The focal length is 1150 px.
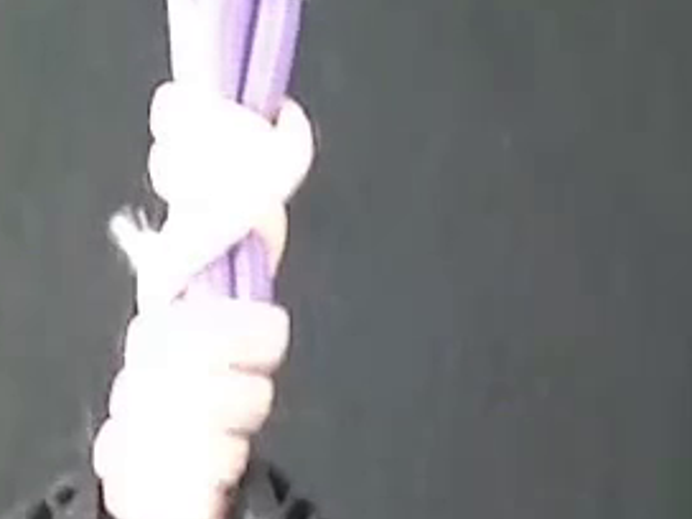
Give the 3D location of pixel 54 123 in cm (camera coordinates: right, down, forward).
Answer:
(-8.1, -3.8, 31.6)

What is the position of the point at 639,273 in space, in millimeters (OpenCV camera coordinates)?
(67, 3, 272)

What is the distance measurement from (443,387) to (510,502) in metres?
0.03

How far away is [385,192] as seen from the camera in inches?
11.46

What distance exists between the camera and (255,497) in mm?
122

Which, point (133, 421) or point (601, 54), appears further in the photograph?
point (601, 54)

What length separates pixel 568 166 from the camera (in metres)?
0.28

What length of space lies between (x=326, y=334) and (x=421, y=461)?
0.127ft

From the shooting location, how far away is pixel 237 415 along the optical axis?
0.13 m

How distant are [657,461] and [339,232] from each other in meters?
0.09

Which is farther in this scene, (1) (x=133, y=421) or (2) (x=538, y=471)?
(2) (x=538, y=471)

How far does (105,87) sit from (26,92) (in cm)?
2.4

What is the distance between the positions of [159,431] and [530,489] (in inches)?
6.04

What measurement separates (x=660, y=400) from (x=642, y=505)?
24 mm

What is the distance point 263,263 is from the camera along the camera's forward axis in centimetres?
12.9

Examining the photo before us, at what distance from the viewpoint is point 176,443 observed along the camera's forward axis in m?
0.12

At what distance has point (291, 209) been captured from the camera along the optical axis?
294mm

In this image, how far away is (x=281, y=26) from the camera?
0.12 metres

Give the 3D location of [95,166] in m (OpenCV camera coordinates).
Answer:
(-0.068, -0.025, 0.309)

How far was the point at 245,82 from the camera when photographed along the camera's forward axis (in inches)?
4.97
